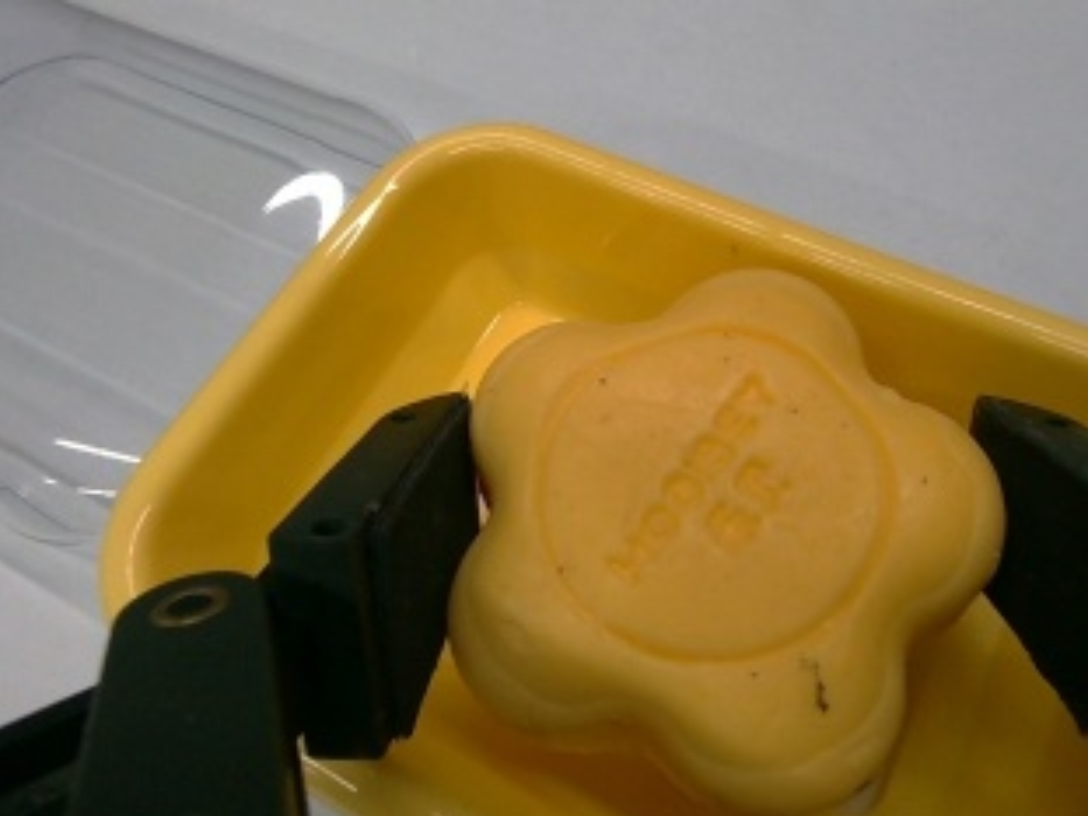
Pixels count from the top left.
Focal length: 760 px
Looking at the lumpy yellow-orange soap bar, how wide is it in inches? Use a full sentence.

A grasp on the lumpy yellow-orange soap bar requires a jaw opening of about 2.2 inches.

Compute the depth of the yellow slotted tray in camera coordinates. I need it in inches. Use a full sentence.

The camera is separated from the yellow slotted tray by 5.0 inches.

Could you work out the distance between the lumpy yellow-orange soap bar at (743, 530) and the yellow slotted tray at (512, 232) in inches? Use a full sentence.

The Euclidean distance from the lumpy yellow-orange soap bar at (743, 530) to the yellow slotted tray at (512, 232) measures 2.9 inches.

